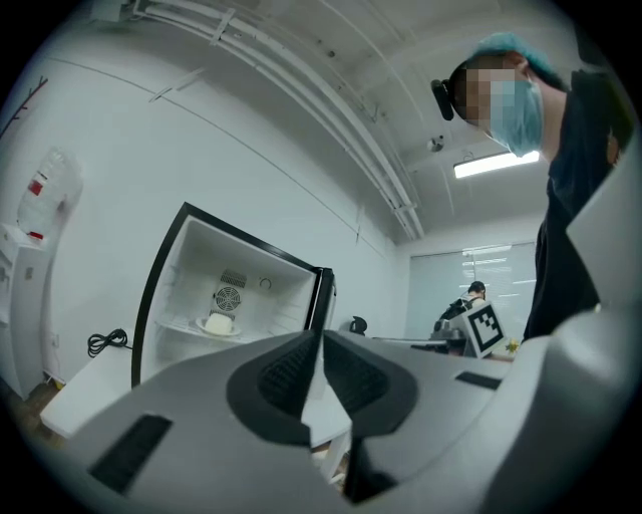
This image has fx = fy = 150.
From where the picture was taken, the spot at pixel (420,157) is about 1.74 m away.
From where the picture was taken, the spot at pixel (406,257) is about 2.75 m away.
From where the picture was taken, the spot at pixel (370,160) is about 1.54 m away.
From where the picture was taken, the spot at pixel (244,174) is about 0.99 m away.
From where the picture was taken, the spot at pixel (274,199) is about 1.16 m away.
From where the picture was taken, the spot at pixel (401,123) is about 1.48 m away.
